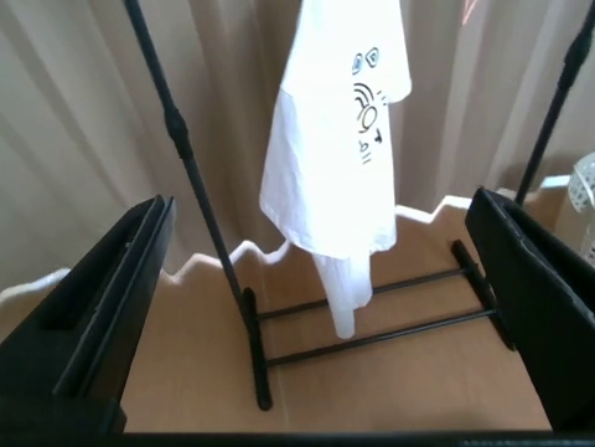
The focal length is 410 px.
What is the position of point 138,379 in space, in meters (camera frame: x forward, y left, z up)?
(1.245, 0.494, -0.482)

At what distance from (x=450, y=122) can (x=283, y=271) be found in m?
0.73

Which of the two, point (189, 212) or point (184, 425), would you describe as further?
point (189, 212)

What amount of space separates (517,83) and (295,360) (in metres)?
1.04

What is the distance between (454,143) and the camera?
4.484 ft

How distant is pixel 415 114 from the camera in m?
1.25

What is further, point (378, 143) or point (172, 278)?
point (172, 278)

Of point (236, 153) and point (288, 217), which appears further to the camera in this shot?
point (236, 153)

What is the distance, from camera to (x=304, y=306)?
1.33 metres

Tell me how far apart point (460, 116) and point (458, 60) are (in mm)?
227

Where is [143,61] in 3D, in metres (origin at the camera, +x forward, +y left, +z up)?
(0.937, 0.360, 0.377)

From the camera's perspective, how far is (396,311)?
4.277 feet

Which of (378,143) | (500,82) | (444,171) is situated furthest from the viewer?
(444,171)

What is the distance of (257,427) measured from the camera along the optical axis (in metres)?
1.11

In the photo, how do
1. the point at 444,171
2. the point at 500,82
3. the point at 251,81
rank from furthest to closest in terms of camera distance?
the point at 444,171
the point at 500,82
the point at 251,81

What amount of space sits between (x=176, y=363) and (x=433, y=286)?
0.86 metres

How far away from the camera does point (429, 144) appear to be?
4.291 ft

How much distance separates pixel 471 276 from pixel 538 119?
21.68 inches

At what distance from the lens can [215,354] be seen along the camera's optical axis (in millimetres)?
1276

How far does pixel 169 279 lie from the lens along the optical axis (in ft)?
4.91

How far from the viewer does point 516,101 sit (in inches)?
48.31

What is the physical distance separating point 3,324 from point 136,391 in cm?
63.3

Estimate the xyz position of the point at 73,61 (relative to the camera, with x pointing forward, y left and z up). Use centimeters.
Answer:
(91.8, 51.4, 37.2)
